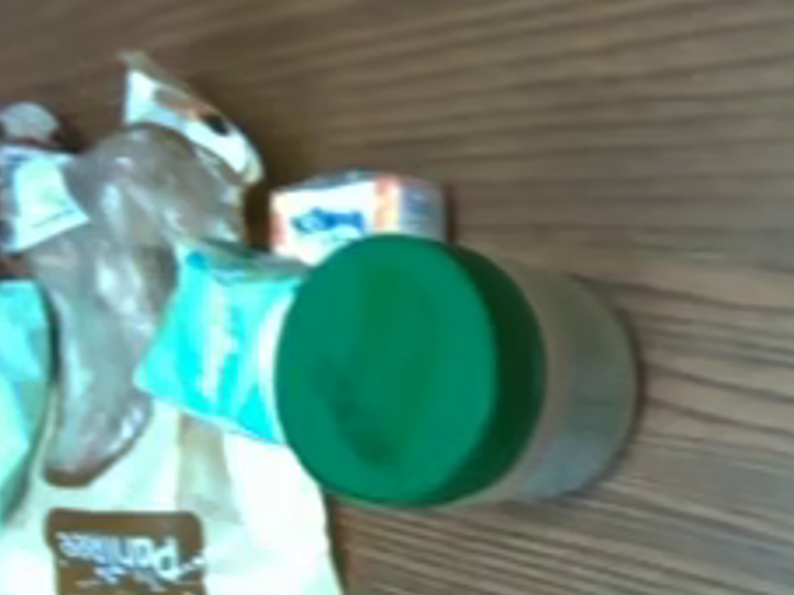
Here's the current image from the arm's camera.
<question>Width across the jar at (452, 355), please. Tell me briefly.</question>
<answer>roughly 0.060 meters</answer>
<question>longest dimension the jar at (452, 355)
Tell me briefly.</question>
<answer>Approximately 0.097 meters.</answer>
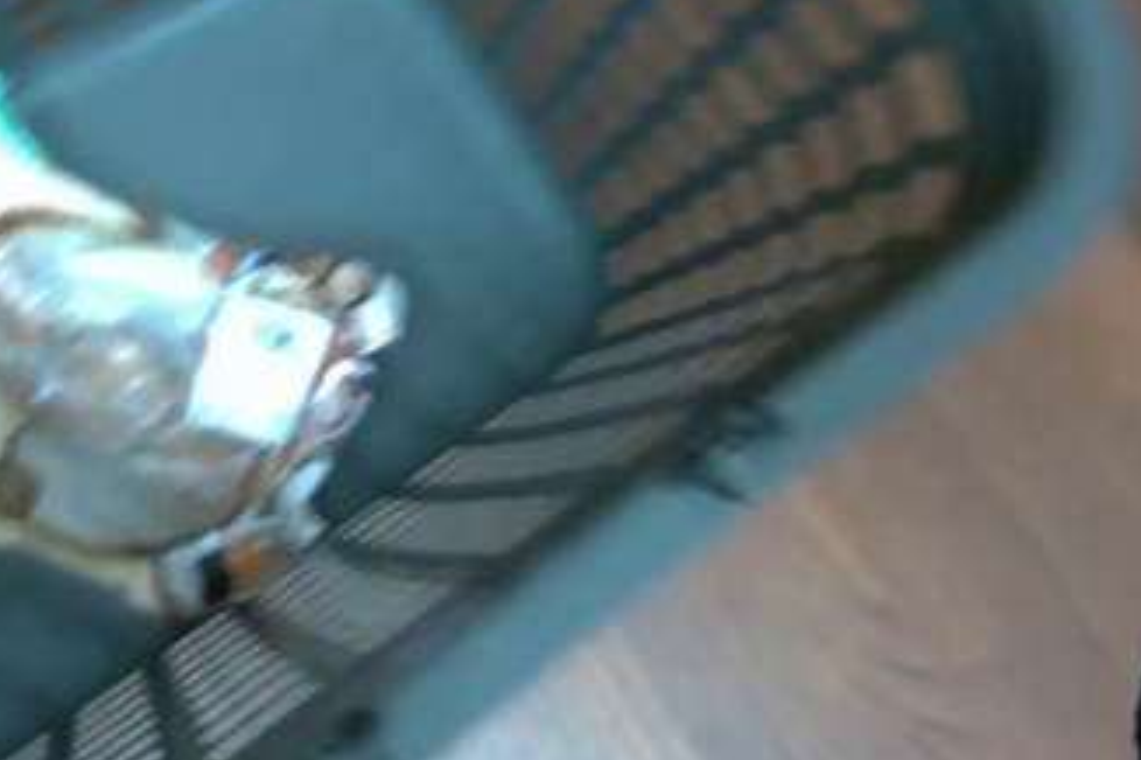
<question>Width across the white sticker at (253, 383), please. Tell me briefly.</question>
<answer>roughly 0.040 meters</answer>
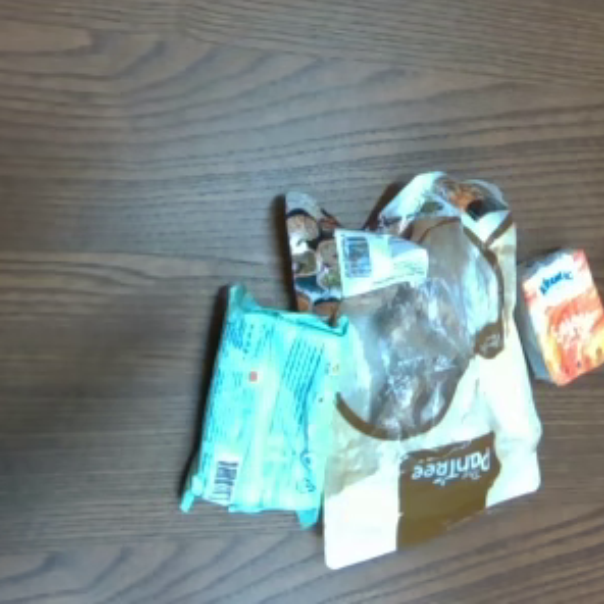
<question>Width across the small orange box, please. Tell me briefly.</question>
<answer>roughly 0.054 meters</answer>
